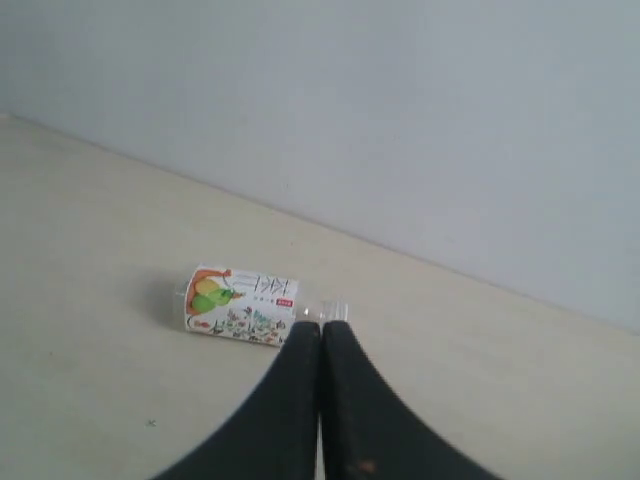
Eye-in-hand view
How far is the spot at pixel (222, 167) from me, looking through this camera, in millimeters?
It's roughly 782 mm from the lens.
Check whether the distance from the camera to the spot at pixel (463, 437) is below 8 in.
no
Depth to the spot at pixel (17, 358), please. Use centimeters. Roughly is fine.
It's 49 cm away.
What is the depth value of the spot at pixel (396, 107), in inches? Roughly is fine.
I'd estimate 24 in.
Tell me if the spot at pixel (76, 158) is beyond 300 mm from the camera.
yes
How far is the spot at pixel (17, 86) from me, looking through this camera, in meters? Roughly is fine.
0.92 m or so.
